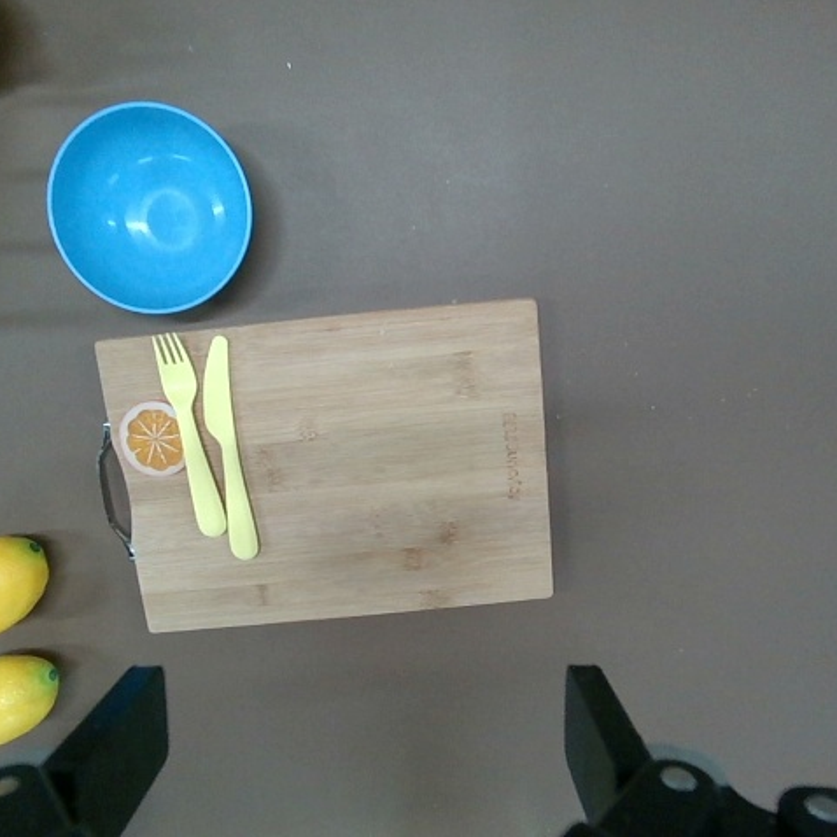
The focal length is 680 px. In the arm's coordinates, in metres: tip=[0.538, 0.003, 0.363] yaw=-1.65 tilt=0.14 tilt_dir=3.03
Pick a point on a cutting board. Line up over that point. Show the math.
Cutting board: pixel (391, 426)
Where the gripper would land: (398, 400)
Offset right in the picture ≈ -0.005 m
Offset up in the picture ≈ -0.020 m
Picture right, in the arm's axes = (cos(yaw), sin(yaw)) = (cos(-1.65), sin(-1.65)) = (-0.079, -0.997)
Picture up, in the arm's axes = (-sin(yaw), cos(yaw)) = (0.997, -0.079)
Move = offset right * picture right + offset up * picture up = -0.005 * (-0.079, -0.997) + (-0.020) * (0.997, -0.079) = (-0.020, 0.007) m
Goal = tip + move = (0.538, 0.003) + (-0.020, 0.007) = (0.518, 0.010) m
Distance to move = sqrt((-0.020)^2 + 0.007^2) = 0.021 m
Lined up before the move (within 0.02 m)? 0.021 >= 0.02, so no
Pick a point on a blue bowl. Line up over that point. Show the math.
Blue bowl: pixel (149, 205)
Where the gripper would land: (398, 400)
Offset right in the picture ≈ -0.173 m
Offset up in the picture ≈ 0.145 m
Picture right, in the arm's axes = (cos(yaw), sin(yaw)) = (cos(-1.65), sin(-1.65)) = (-0.079, -0.997)
Picture up, in the arm's axes = (-sin(yaw), cos(yaw)) = (0.997, -0.079)
Move = offset right * picture right + offset up * picture up = -0.173 * (-0.079, -0.997) + 0.145 * (0.997, -0.079) = (0.158, 0.161) m
Goal = tip + move = (0.538, 0.003) + (0.158, 0.161) = (0.696, 0.164) m
Distance to move = sqrt(0.158^2 + 0.161^2) = 0.226 m
Lined up before the move (within 0.02 m)? 0.226 >= 0.02, so no
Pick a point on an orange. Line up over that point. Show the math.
Orange: pixel (149, 426)
Where the gripper would land: (398, 400)
Offset right in the picture ≈ -0.187 m
Offset up in the picture ≈ -0.015 m
Picture right, in the arm's axes = (cos(yaw), sin(yaw)) = (cos(-1.65), sin(-1.65)) = (-0.079, -0.997)
Picture up, in the arm's axes = (-sin(yaw), cos(yaw)) = (0.997, -0.079)
Move = offset right * picture right + offset up * picture up = -0.187 * (-0.079, -0.997) + (-0.015) * (0.997, -0.079) = (0.000, 0.188) m
Goal = tip + move = (0.538, 0.003) + (0.000, 0.188) = (0.538, 0.191) m
Distance to move = sqrt(0.000^2 + 0.188^2) = 0.188 m
Lined up before the move (within 0.02 m)? 0.188 >= 0.02, so no
